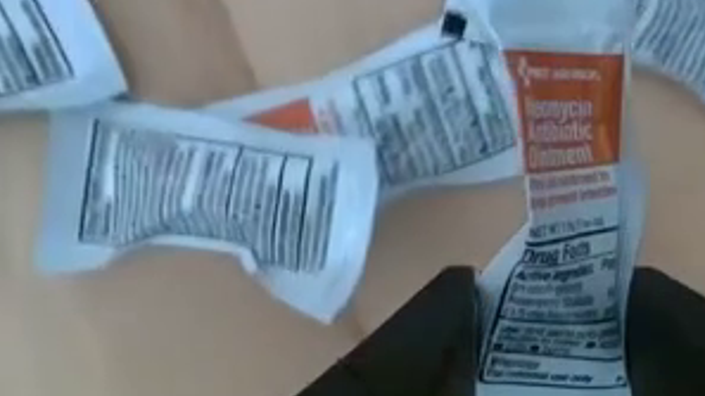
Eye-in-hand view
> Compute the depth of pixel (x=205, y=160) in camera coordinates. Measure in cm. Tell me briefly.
The depth of pixel (x=205, y=160) is 15 centimetres.
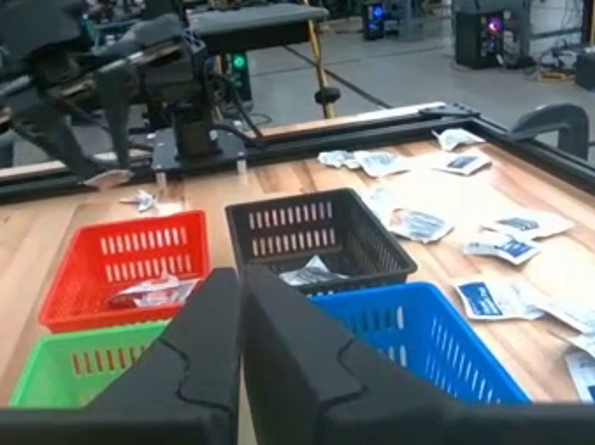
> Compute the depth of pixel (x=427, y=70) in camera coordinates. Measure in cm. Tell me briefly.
The depth of pixel (x=427, y=70) is 363 centimetres.
